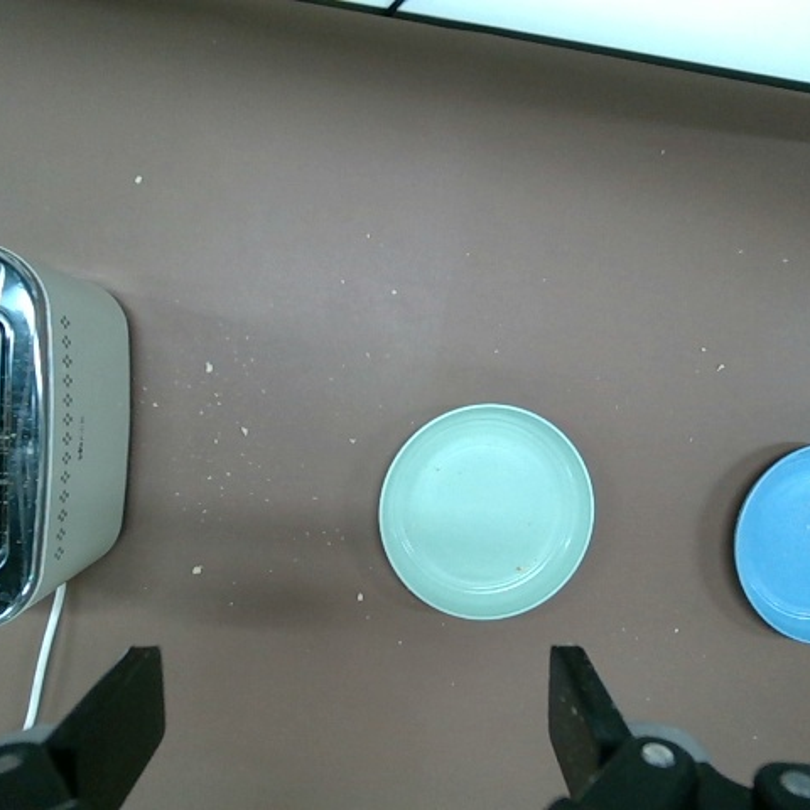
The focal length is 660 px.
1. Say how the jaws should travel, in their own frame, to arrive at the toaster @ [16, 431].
left: 230 mm, up: 29 mm, forward: 243 mm
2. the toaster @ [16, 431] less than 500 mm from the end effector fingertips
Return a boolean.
true
